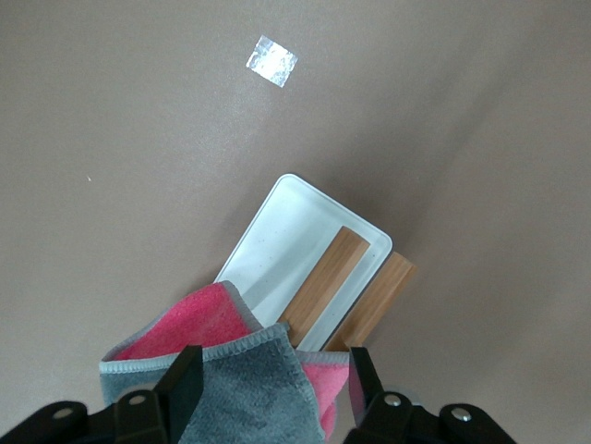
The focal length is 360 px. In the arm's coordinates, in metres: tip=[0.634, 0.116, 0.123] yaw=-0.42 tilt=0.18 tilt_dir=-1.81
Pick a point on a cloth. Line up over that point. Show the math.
Cloth: pixel (245, 393)
Spot straight below the gripper: (275, 361)
Gap right in the image ≈ -0.015 m
Gap up in the image ≈ -0.015 m
Image right, in the arm's axes = (cos(yaw), sin(yaw)) = (cos(-0.42), sin(-0.42)) = (0.913, -0.408)
Image up, in the arm's axes = (-sin(yaw), cos(yaw)) = (0.408, 0.913)
Move = gap right × image right + gap up × image up = -0.015 × (0.913, -0.408) + (-0.015) × (0.408, 0.913) = (-0.020, -0.008) m
Goal = tip + move = (0.634, 0.116) + (-0.020, -0.008) = (0.614, 0.108) m
Distance to move = √((-0.020)² + (-0.008)²) = 0.022 m
Already lined up (within 0.02 m)? 0.022 ≥ 0.02, so no
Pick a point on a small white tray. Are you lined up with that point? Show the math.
Small white tray: pixel (291, 232)
Spot straight below the gripper: (275, 361)
Gap right in the image ≈ 0.009 m
Gap up in the image ≈ 0.025 m
Image right, in the arm's axes = (cos(yaw), sin(yaw)) = (cos(-0.42), sin(-0.42)) = (0.913, -0.408)
Image up, in the arm's axes = (-sin(yaw), cos(yaw)) = (0.408, 0.913)
Move = gap right × image right + gap up × image up = 0.009 × (0.913, -0.408) + 0.025 × (0.408, 0.913) = (0.018, 0.019) m
Goal = tip + move = (0.634, 0.116) + (0.018, 0.019) = (0.652, 0.135) m
Distance to move = √(0.018² + 0.019²) = 0.026 m
Lined up (within 0.02 m)? 0.026 ≥ 0.02, so no
